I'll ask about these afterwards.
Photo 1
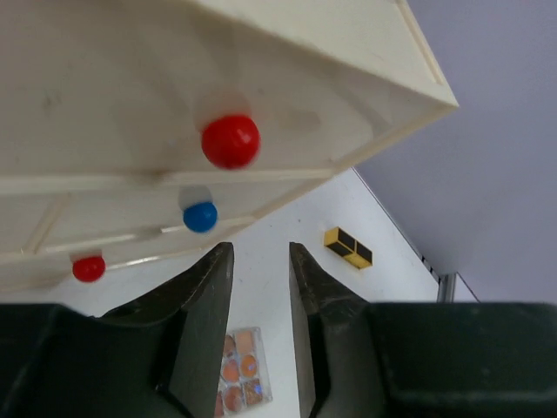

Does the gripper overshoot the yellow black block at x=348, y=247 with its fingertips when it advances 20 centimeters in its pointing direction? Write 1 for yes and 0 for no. 1
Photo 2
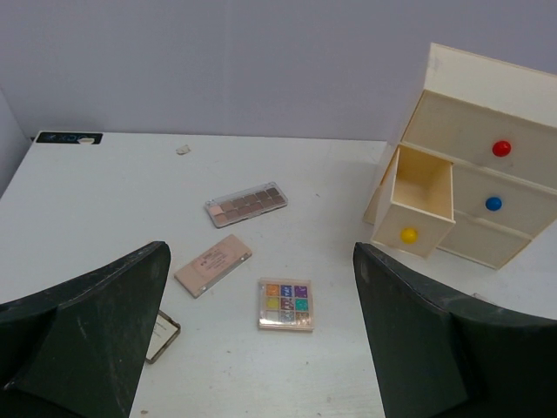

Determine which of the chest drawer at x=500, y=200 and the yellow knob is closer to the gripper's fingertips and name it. The yellow knob.
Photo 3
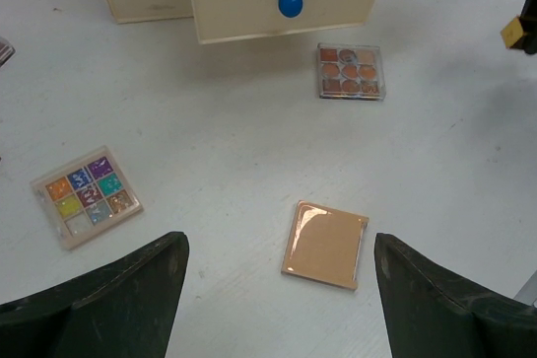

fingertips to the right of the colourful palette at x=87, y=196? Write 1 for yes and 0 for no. 1
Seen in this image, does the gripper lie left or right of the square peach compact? Left.
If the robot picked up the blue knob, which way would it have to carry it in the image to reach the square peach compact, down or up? Down.
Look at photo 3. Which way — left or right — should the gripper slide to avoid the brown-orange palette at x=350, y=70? Left.
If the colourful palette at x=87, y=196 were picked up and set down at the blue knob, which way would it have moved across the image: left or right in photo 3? Right.
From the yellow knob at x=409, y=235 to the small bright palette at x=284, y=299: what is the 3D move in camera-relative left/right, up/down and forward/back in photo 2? 14.5 centimeters to the left; 9.0 centimeters down; 5.3 centimeters forward.
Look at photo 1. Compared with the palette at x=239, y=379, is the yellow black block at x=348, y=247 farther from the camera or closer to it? Farther.
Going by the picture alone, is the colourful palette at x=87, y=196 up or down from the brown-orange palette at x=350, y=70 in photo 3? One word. Down.
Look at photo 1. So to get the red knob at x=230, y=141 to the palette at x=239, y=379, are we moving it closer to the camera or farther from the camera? Farther.
